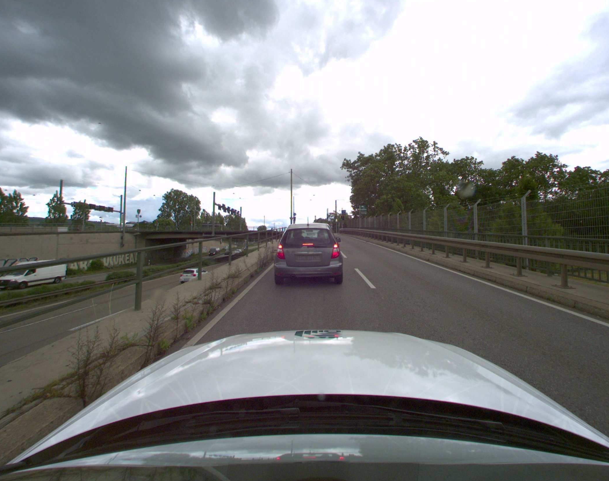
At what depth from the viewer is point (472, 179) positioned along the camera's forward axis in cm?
5380

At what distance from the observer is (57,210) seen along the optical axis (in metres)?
51.4

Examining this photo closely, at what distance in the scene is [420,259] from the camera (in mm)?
11781

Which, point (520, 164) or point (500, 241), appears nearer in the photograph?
point (500, 241)

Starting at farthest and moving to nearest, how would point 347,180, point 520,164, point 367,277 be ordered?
point 520,164, point 347,180, point 367,277

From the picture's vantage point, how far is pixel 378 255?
1340cm

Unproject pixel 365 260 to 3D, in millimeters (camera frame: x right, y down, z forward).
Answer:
(2612, 804, 11783)

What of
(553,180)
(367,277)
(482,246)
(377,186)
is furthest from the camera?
(553,180)

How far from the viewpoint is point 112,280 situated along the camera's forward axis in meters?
28.1

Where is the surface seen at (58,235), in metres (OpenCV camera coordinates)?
(-33.11, -0.76, 39.46)

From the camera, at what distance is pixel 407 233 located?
15.5 metres

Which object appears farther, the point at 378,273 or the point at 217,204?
the point at 217,204

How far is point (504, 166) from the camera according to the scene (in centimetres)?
6242

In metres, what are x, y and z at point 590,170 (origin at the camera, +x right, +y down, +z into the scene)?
(58.12, -13.97, 54.18)

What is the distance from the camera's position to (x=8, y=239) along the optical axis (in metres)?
33.1

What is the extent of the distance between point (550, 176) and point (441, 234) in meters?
56.7

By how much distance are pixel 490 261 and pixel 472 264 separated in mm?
873

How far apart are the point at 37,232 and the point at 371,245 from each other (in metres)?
50.2

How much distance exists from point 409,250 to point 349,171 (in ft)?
104

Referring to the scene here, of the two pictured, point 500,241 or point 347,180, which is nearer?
point 500,241

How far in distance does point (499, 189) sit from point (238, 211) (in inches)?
2344

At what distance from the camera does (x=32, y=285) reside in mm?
30178

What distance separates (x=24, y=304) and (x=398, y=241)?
985 inches
